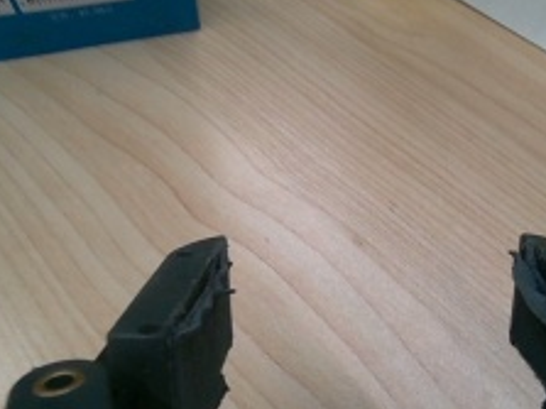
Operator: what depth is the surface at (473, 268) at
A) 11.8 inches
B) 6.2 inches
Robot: B
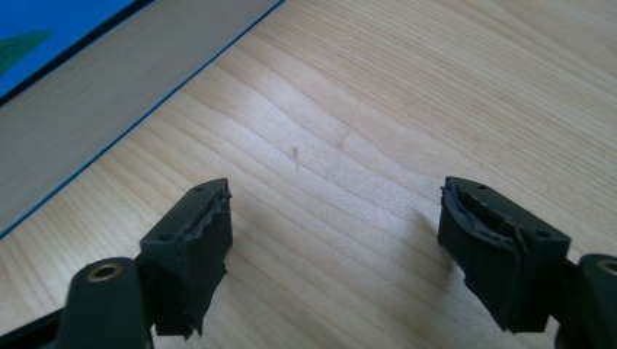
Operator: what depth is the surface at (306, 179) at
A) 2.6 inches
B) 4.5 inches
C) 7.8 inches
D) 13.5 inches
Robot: B
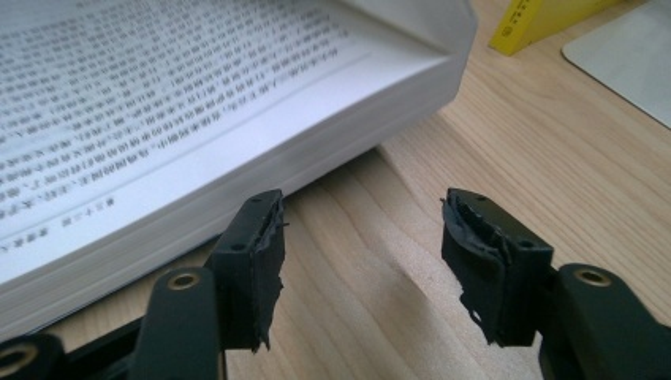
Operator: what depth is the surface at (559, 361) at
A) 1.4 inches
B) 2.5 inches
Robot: B
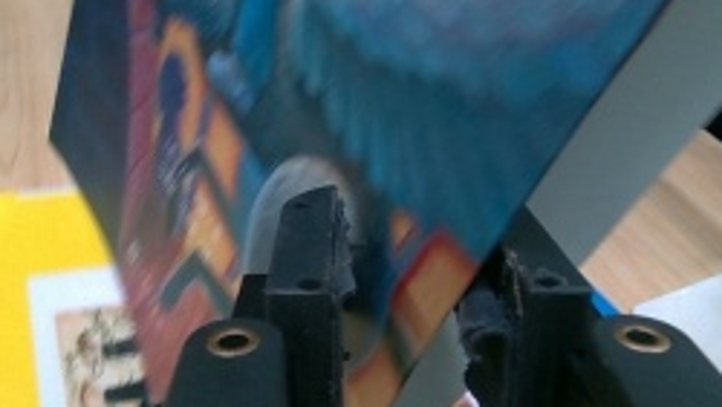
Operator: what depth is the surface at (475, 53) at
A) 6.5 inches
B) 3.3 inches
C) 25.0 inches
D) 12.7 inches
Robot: B
